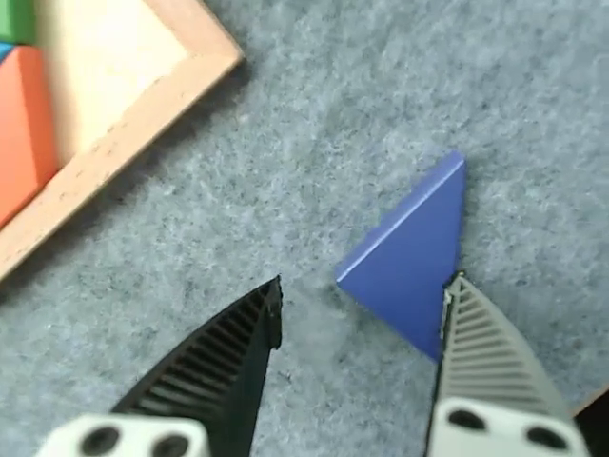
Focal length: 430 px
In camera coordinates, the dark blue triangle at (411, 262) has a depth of 11 centimetres.
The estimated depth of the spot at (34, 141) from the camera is 11 centimetres.
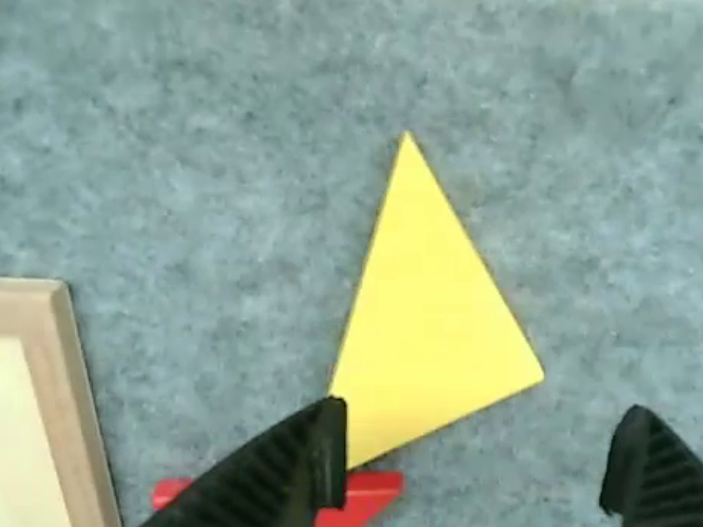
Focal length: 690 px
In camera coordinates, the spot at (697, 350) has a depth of 16 centimetres.
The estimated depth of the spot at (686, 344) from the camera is 16 centimetres.
